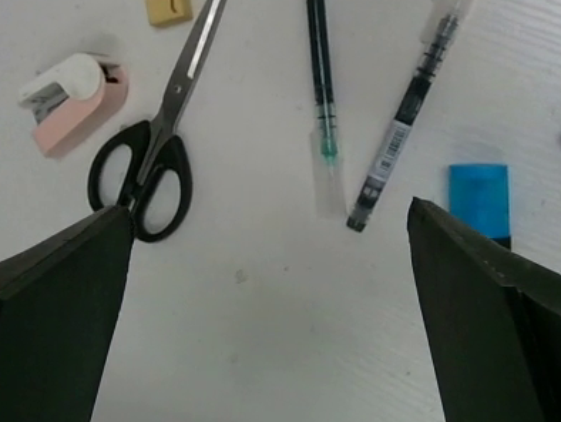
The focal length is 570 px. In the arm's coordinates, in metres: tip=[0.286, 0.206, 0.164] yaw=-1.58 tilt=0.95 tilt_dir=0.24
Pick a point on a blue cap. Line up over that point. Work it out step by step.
Blue cap: pixel (477, 184)
Where the gripper would land: (369, 189)
Error right in the image ≈ 0.051 m
Error up in the image ≈ 0.002 m
Image right, in the arm's axes = (cos(yaw), sin(yaw)) = (cos(-1.58), sin(-1.58)) = (-0.009, -1.000)
Image up, in the arm's axes = (-sin(yaw), cos(yaw)) = (1.000, -0.009)
Move = error right × image right + error up × image up = 0.051 × (-0.009, -1.000) + 0.002 × (1.000, -0.009) = (0.002, -0.051) m
Goal = tip + move = (0.286, 0.206) + (0.002, -0.051) = (0.288, 0.155) m
Distance to move = √(0.002² + (-0.051)²) = 0.051 m
Lined up already (within 0.02 m)? 0.051 ≥ 0.02, so no
